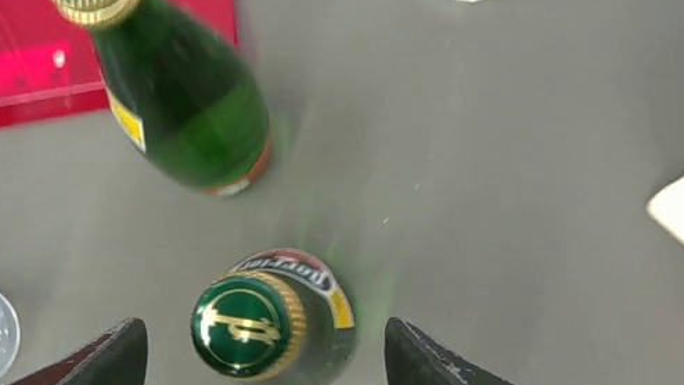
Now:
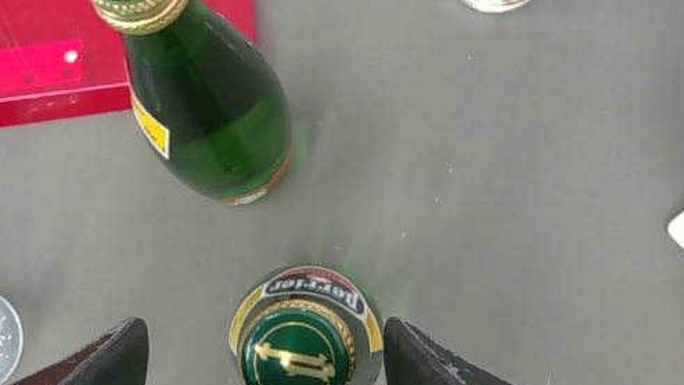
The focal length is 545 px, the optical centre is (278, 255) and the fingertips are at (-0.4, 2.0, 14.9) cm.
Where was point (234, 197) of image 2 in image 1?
[216, 188]
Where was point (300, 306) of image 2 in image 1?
[245, 274]
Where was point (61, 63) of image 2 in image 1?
[51, 64]
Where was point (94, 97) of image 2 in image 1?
[87, 97]
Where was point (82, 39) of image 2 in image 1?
[68, 40]
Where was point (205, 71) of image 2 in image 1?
[170, 62]
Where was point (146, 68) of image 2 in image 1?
[113, 62]
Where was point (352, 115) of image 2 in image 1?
[332, 105]
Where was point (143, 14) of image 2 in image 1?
[100, 8]
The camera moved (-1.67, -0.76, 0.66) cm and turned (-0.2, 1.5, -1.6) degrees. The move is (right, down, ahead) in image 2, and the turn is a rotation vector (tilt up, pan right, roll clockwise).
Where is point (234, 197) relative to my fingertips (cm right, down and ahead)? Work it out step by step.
In image 1: (216, 188)
Lens distortion: small
Corrected for the turn = (216, 188) rotated by (0.2, -1.5, 1.6) degrees = (203, 184)
Shift in x = 203 - 234 = -31 px
Pixels from centre = 203 - 278 = -75 px
Depth = (focal length × move right - pixels from centre × move ahead) / shift = (545 × (-1.67) - (-75) × 0.66) / (-31) = (-910.15 - (-49.5)) / (-31) = -860.65 / (-31) = 27.8 cm
Right of the camera = (x - centre x) × depth / focal length = (234 - 278) × 27.8 / 545 = -2.2 cm
Down from the camera = (y - centre y) × depth / focal length = (197 - 255) × 27.8 / 545 = -3.0 cm
From the fingertips = (right, down, depth) - fingertips = (-2.2, -3.0, 27.8) - (-0.4, 2.0, 14.9) = (-1.8, -5.0, 12.9) cm
Between the fingers? no
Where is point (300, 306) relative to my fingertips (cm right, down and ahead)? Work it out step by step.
In image 1: (245, 274)
Lens distortion: small
Corrected for the turn = (245, 274) rotated by (0.2, -1.5, 1.6) degrees = (230, 271)
Shift in x = 230 - 300 = -70 px
Pixels from centre = 230 - 278 = -48 px
Depth = (focal length × move right - pixels from centre × move ahead) / shift = (545 × (-1.67) - (-48) × 0.66) / (-70) = (-910.15 - (-31.68)) / (-70) = -878.47 / (-70) = 12.5 cm
Right of the camera = (x - centre x) × depth / focal length = (300 - 278) × 12.5 / 545 = 0.5 cm
Down from the camera = (y - centre y) × depth / focal length = (306 - 255) × 12.5 / 545 = 1.2 cm
From the fingertips = (right, down, depth) - fingertips = (0.5, 1.2, 12.5) - (-0.4, 2.0, 14.9) = (0.9, -0.8, -2.4) cm
Between the fingers? no
